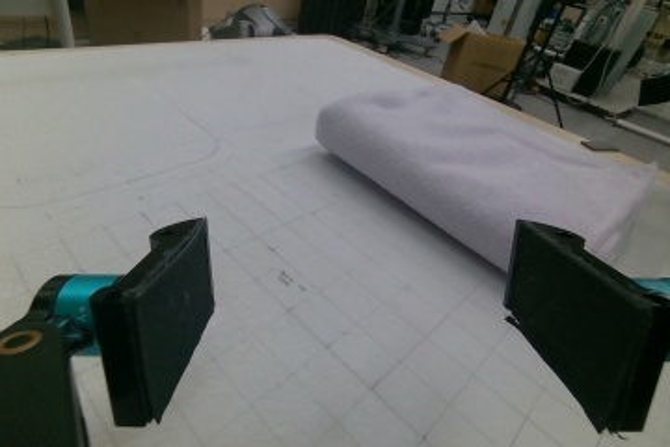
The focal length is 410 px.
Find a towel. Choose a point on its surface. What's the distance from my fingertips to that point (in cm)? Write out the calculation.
Where the fingertips would meet: at (354, 250), depth ≈ 11.4 cm
Towel: at (477, 170), depth ≈ 24.0 cm
Forward = object depth - fingertip depth = 24.0 - 11.4 = 12.6 cm
Right of the fingertips ≈ 8.4 cm
Down from the fingertips ≈ -3.9 cm
Straight-line distance = √(forward² + right² + down²) = √(12.6² + 8.4² + (-3.9)²) = 15.6 cm
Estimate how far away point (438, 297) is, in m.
0.20
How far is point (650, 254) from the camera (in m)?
0.28
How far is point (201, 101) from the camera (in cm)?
34.0
